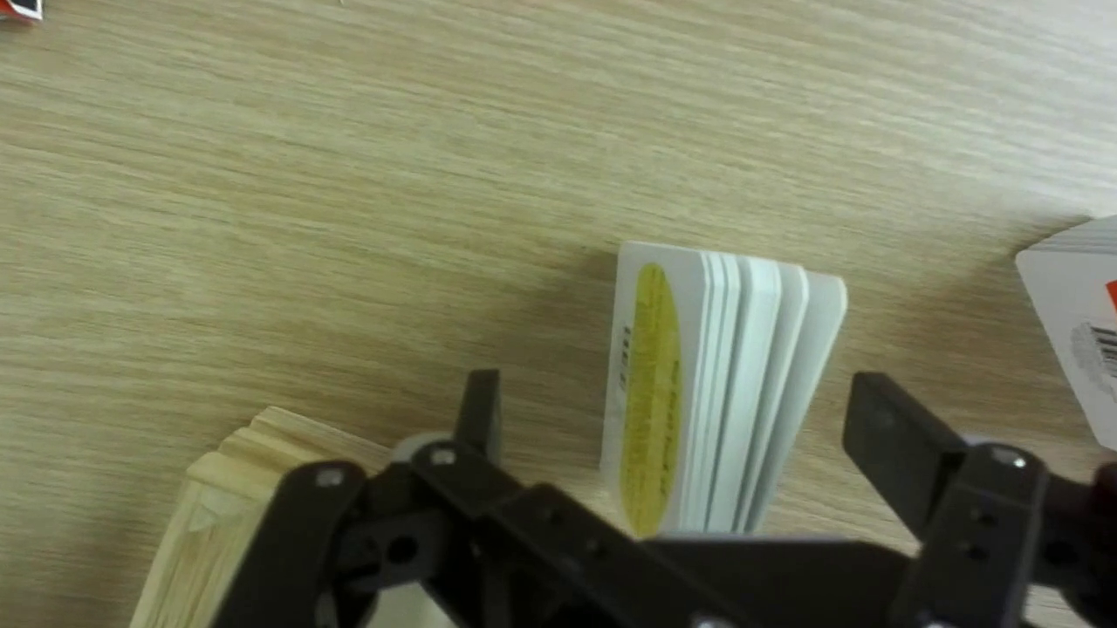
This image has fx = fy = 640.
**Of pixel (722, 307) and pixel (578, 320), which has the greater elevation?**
Pixel (722, 307) is higher.

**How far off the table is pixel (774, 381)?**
It's 10.2 centimeters up.

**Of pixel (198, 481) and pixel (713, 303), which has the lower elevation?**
Pixel (198, 481) is lower.

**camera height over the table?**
It's 23.5 centimeters up.

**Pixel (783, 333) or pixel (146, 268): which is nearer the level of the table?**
It's pixel (146, 268).

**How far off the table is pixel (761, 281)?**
Its height is 10.0 centimeters.

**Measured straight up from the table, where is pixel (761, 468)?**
It's 10.1 centimeters up.

